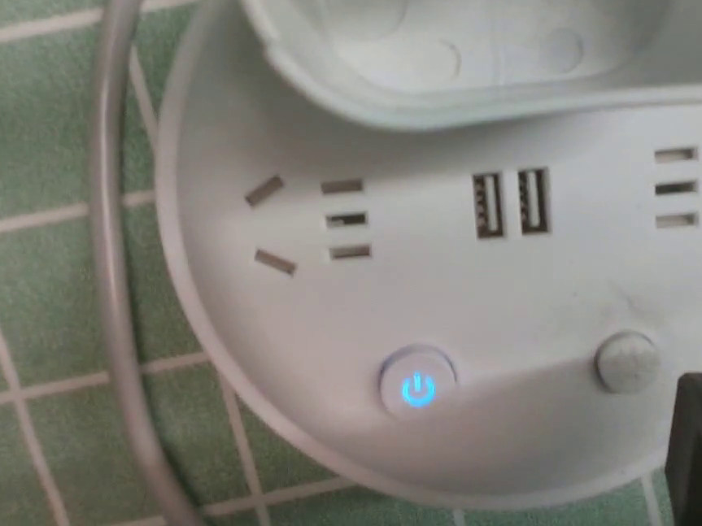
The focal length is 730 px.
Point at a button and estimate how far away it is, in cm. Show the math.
Position in the image: (418, 376)
Edge pixels: (381, 391), (452, 368)
Apparent span = √((452 − 381)² + (391 − 368)²) = 75 px
Actual span ≈ 1.5 cm
Distance = focal length × actual span / apparent span = 730 × 1.5 / 75 = 14.6 cm
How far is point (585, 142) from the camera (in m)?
0.139
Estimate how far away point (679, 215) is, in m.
0.144
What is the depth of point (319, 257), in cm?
14.0
